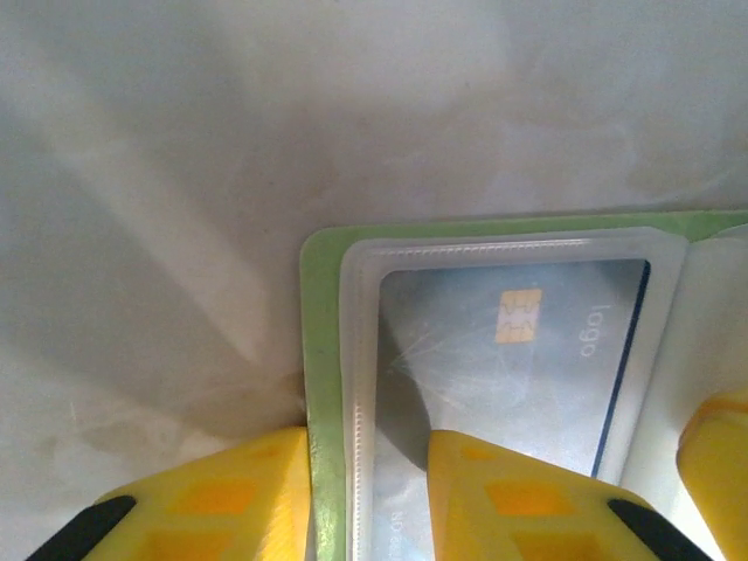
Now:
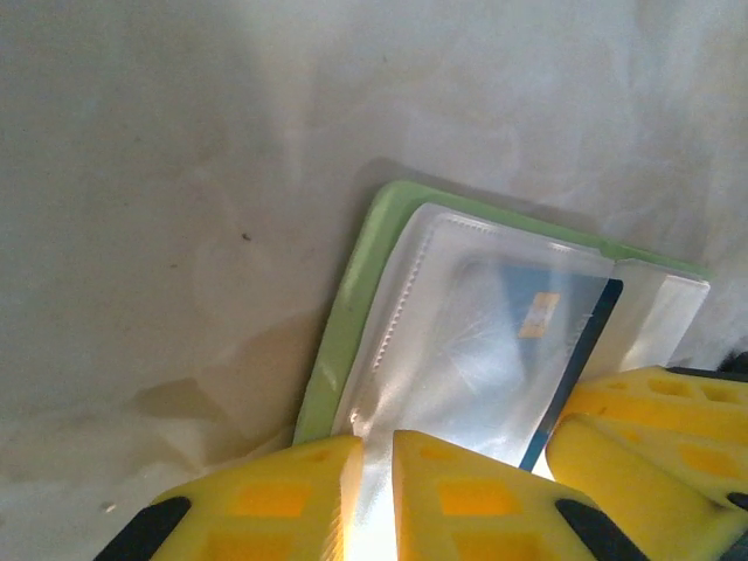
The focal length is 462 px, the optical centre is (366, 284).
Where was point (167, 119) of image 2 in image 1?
[288, 167]
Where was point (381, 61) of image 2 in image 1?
[466, 87]
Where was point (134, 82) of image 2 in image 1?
[263, 143]
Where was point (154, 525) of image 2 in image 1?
on the gripper
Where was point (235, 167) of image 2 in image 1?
[344, 198]
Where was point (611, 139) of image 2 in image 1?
out of view
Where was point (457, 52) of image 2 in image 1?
[545, 62]
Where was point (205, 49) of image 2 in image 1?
[311, 109]
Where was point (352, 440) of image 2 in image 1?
moved
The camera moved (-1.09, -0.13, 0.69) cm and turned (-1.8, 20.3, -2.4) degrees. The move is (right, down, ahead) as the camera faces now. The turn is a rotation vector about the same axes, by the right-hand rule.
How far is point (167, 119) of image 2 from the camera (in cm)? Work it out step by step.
In image 1: (288, 167)
Lens distortion: small
Without the rotation = (288, 167) rotated by (1.8, -20.3, 2.4) degrees = (105, 127)
Parallax in x = 105 − 167 = -62 px
Pixels from centre = 105 − 366 = -261 px
Depth = (focal length × move right − pixels from centre × move ahead) / parallax = (462 × (-1.09) − (-261) × 0.69) / (-62) = (-503.58 − (-180.09)) / (-62) = -323.49 / (-62) = 5.2 cm
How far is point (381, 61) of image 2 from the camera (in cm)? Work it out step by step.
In image 1: (466, 87)
Lens distortion: small
Without the rotation = (466, 87) rotated by (1.8, -20.3, 2.4) degrees = (309, 74)
Parallax in x = 309 − 381 = -72 px
Pixels from centre = 309 − 366 = -57 px
Depth = (focal length × move right − pixels from centre × move ahead) / parallax = (462 × (-1.09) − (-57) × 0.69) / (-72) = (-503.58 − (-39.33)) / (-72) = -464.25 / (-72) = 6.4 cm
